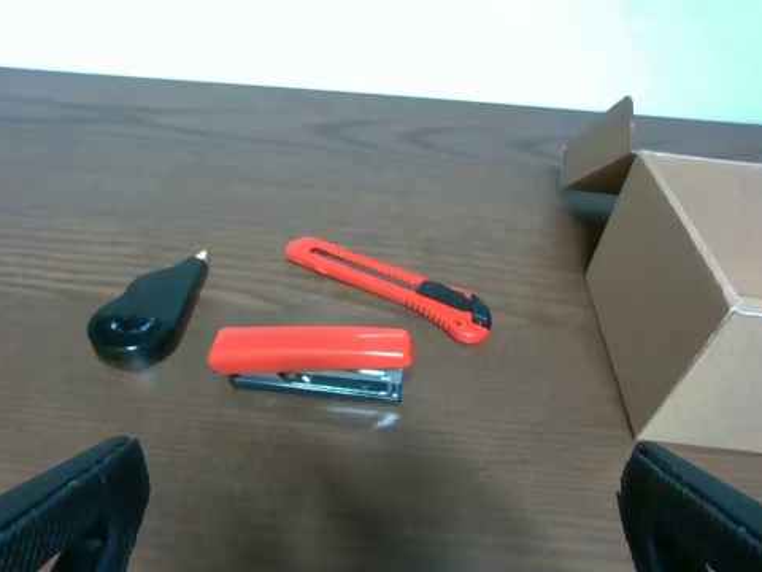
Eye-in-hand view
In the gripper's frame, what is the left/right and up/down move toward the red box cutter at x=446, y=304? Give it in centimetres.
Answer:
right by 4.0, down by 7.8
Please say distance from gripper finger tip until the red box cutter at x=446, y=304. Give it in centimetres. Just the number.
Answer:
23.0
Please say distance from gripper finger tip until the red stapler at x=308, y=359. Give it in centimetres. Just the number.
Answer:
16.5
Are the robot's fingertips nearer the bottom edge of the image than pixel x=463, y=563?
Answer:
no
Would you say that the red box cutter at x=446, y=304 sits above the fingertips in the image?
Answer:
yes
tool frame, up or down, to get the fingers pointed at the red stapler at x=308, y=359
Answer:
down
